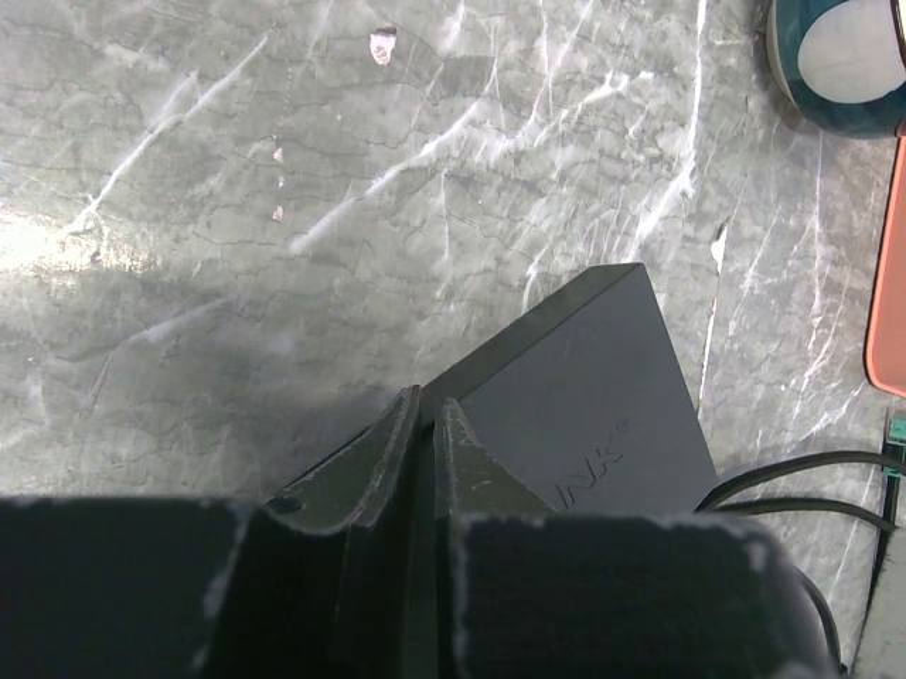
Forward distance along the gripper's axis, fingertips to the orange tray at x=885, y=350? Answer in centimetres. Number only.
12.7
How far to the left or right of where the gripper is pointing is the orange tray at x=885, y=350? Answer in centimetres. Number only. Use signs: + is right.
+26.3
